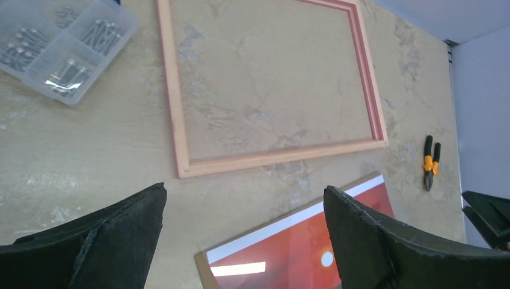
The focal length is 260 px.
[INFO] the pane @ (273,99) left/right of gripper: right
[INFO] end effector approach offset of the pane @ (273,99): 28.2 centimetres
